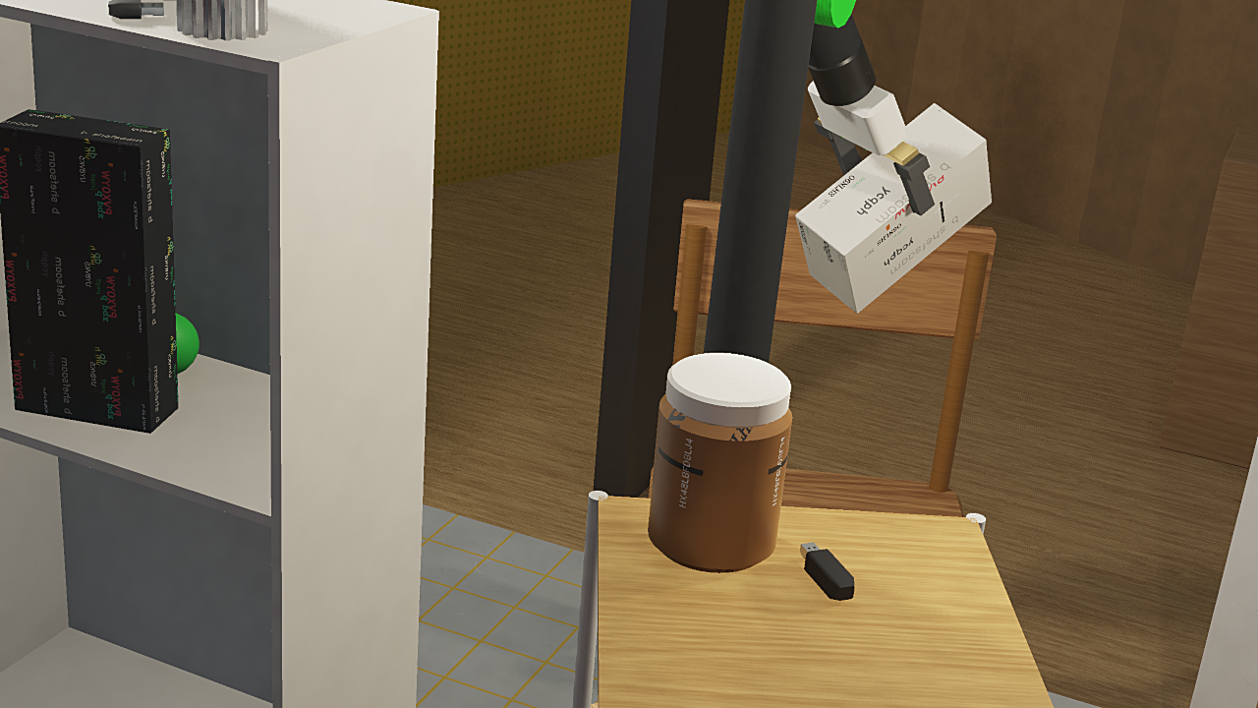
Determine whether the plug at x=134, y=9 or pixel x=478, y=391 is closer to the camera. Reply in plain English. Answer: I'd say the plug at x=134, y=9.
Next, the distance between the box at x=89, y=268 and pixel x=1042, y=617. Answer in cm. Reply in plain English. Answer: ~231.8cm
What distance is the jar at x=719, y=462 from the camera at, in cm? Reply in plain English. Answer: Roughly 89.7cm.
